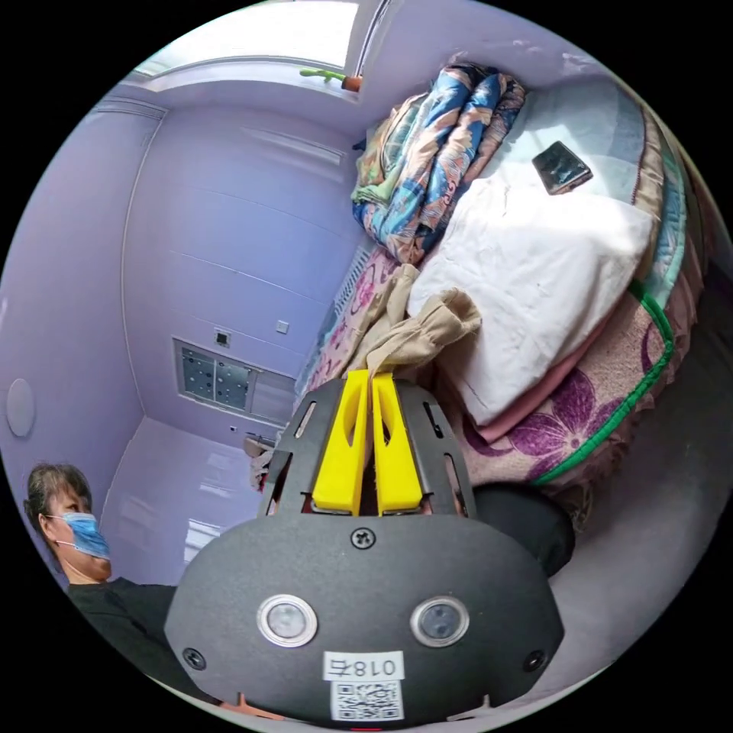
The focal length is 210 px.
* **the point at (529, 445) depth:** 0.6 feet
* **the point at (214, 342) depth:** 6.2 feet
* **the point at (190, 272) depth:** 4.6 feet
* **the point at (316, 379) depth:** 4.3 feet
